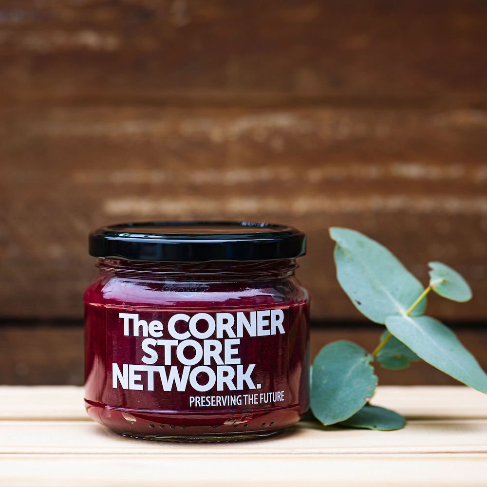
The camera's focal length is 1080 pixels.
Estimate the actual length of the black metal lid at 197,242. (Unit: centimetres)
8.2
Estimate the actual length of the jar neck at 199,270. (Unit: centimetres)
7.6
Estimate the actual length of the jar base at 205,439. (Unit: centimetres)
6.5
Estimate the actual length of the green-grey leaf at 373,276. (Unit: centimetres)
5.2
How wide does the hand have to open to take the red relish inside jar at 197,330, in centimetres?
8.5
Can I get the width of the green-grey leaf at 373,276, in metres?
0.026
